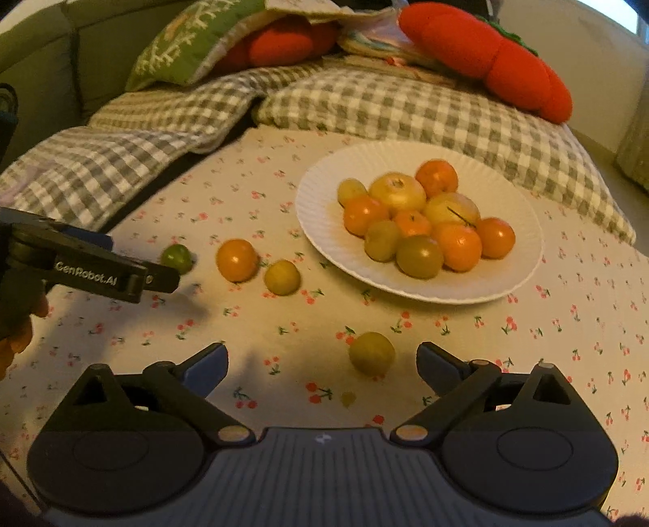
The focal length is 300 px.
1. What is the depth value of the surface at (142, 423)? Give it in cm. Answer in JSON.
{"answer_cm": 5.3}
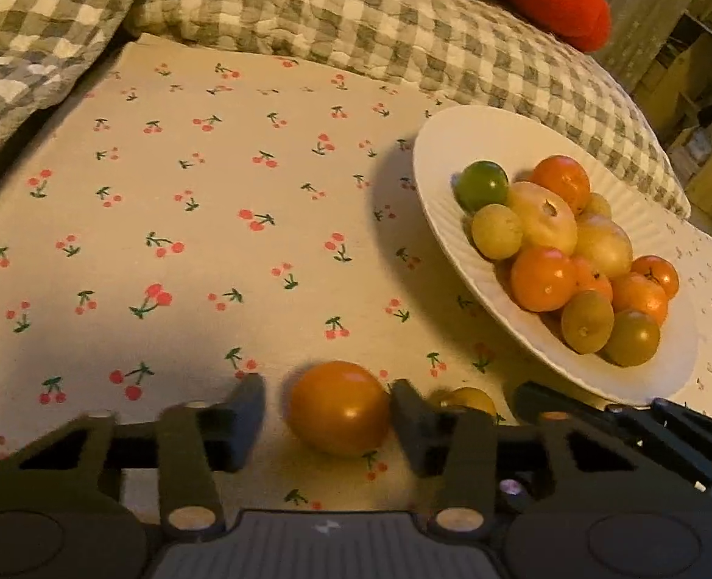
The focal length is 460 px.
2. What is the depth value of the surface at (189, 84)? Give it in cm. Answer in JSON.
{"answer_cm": 25.2}
